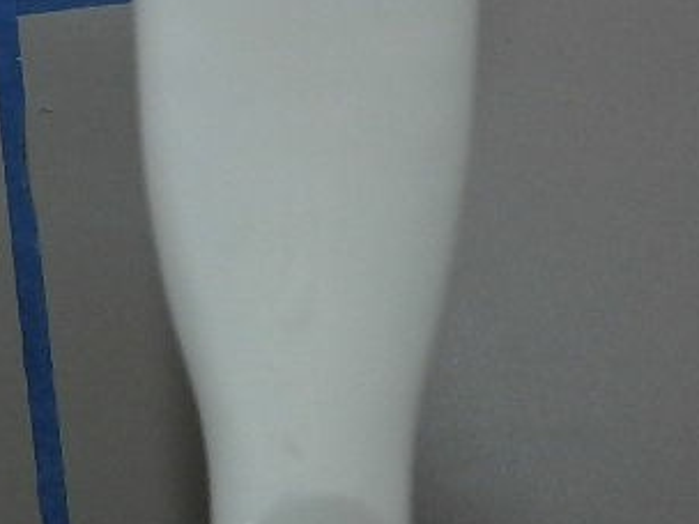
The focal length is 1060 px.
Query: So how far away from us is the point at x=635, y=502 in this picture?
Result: 381 mm
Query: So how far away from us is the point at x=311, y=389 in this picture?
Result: 129 mm
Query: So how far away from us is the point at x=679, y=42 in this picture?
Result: 356 mm
